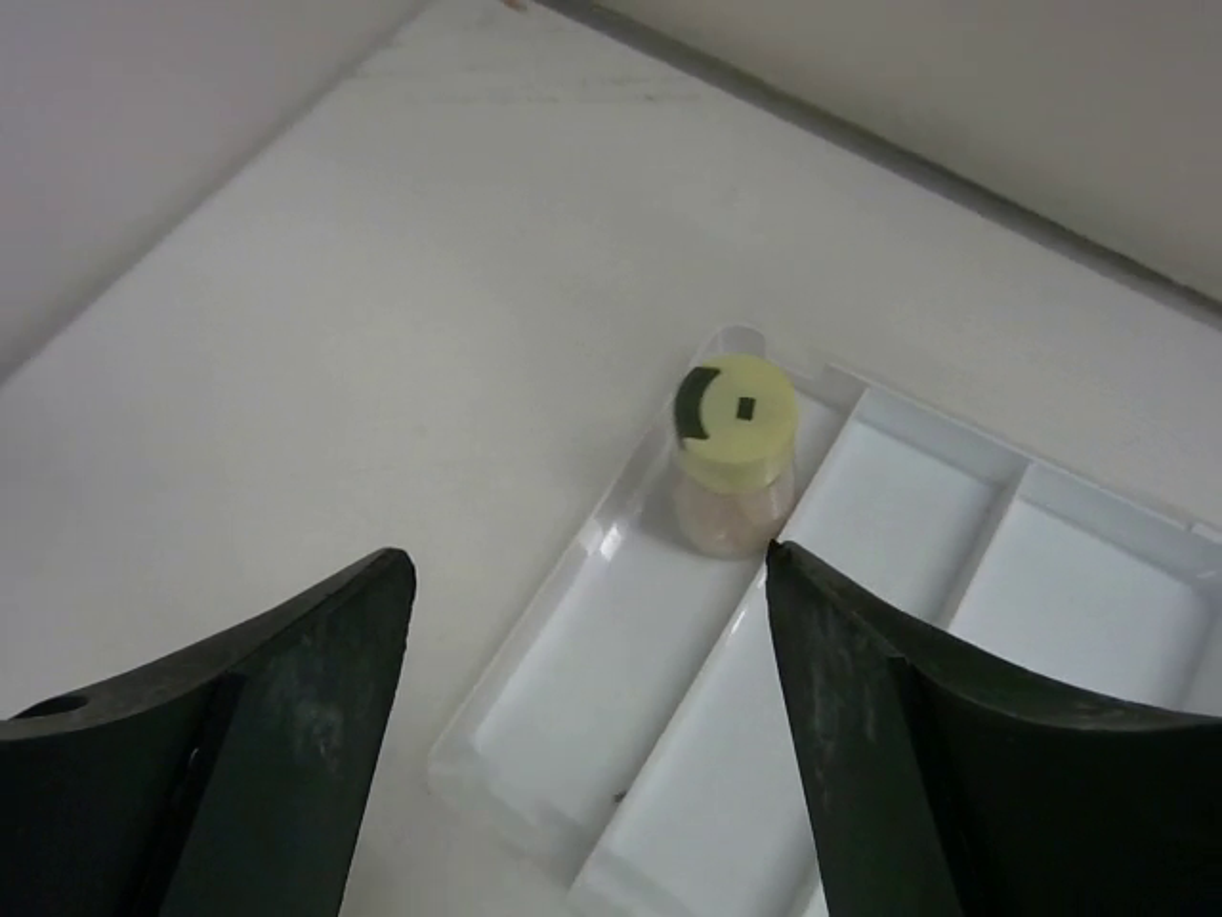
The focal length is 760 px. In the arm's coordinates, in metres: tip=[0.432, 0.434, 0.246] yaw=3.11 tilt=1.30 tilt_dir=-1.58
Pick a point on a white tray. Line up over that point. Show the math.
White tray: pixel (613, 692)
Spot straight below the gripper: (655, 702)
Gap right in the picture ≈ -0.019 m
Gap up in the picture ≈ 0.004 m
Picture right, in the arm's axes = (cos(yaw), sin(yaw)) = (cos(3.11), sin(3.11)) = (-1.000, 0.032)
Picture up, in the arm's axes = (-sin(yaw), cos(yaw)) = (-0.032, -1.000)
Move = gap right × picture right + gap up × picture up = -0.019 × (-1.000, 0.032) + 0.004 × (-0.032, -1.000) = (0.019, -0.005) m
Goal = tip + move = (0.432, 0.434) + (0.019, -0.005) = (0.451, 0.429) m
Length of the move = √(0.019² + (-0.005)²) = 0.01965 m
Lined up before moving (within 0.02 m)? 0.01965 < 0.02, so yes
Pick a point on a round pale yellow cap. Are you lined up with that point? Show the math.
Round pale yellow cap: pixel (736, 402)
Spot straight below the gripper: (655, 702)
Gap right in the picture ≈ 0.039 m
Gap up in the picture ≈ 0.091 m
Picture right, in the arm's axes = (cos(yaw), sin(yaw)) = (cos(3.11), sin(3.11)) = (-1.000, 0.032)
Picture up, in the arm's axes = (-sin(yaw), cos(yaw)) = (-0.032, -1.000)
Move = gap right × picture right + gap up × picture up = 0.039 × (-1.000, 0.032) + 0.091 × (-0.032, -1.000) = (-0.042, -0.090) m
Goal = tip + move = (0.432, 0.434) + (-0.042, -0.090) = (0.390, 0.344) m
Length of the move = √((-0.042)² + (-0.090)²) = 0.099 m
Lined up (within 0.02 m)? 0.099 ≥ 0.02, so no
